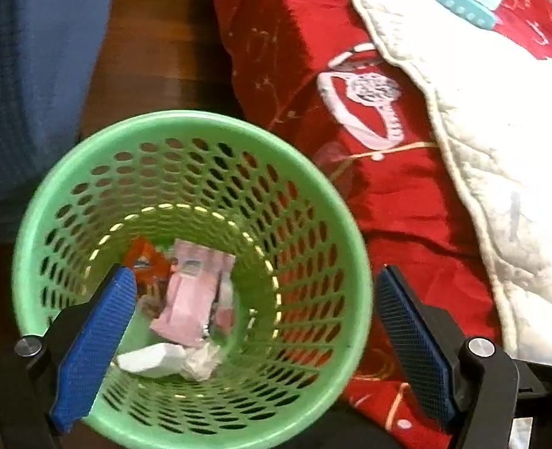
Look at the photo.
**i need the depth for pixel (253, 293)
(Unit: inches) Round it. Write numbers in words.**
nineteen inches

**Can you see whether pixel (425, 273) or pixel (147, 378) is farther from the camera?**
pixel (147, 378)

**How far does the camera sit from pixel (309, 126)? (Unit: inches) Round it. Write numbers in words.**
eighteen inches

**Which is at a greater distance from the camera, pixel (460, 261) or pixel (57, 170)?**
pixel (460, 261)

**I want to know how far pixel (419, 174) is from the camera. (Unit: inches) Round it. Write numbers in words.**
fourteen inches

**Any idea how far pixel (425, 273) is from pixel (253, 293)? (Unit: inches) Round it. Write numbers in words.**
ten inches

